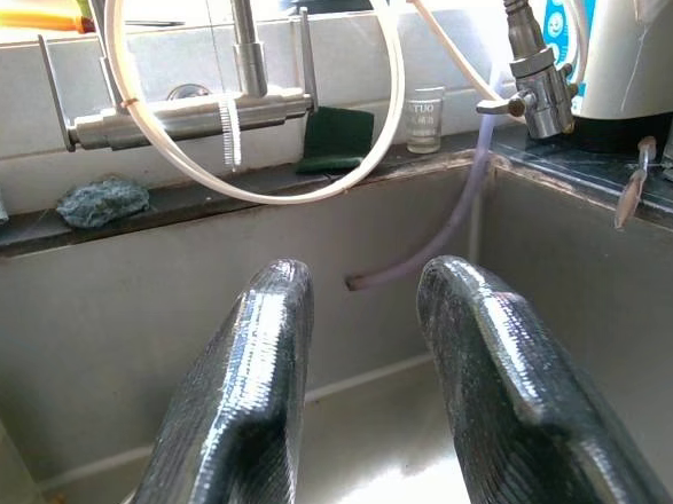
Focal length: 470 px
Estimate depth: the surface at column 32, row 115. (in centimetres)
Approx. 33.7 centimetres.

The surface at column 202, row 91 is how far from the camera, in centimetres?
Approx. 38.2 centimetres.

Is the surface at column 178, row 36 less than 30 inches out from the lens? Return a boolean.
True

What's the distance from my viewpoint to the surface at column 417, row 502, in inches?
Approx. 14.5 inches.

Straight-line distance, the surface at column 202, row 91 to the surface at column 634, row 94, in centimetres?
Approx. 35.1 centimetres.

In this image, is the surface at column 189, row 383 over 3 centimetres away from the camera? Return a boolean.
True

